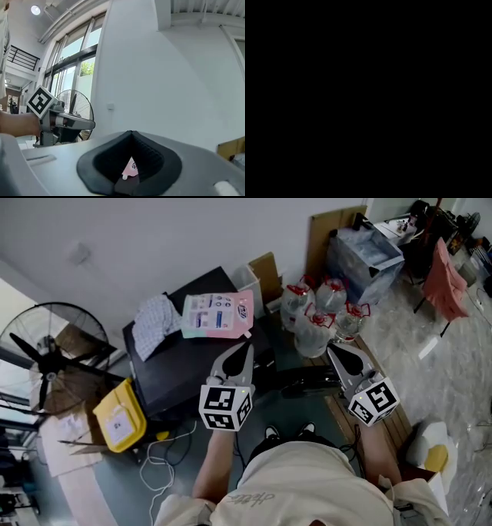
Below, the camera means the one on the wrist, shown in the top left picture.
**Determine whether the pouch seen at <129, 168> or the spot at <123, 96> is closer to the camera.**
The pouch seen at <129, 168>.

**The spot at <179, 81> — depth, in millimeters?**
Approximately 842 mm.

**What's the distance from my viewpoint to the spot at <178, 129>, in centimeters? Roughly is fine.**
80 cm.

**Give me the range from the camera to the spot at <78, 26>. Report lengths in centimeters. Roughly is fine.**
266 cm.

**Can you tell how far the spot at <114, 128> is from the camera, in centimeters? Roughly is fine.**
The spot at <114, 128> sits about 112 cm away.

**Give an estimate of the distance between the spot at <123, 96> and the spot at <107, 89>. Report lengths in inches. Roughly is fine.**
About 11 in.

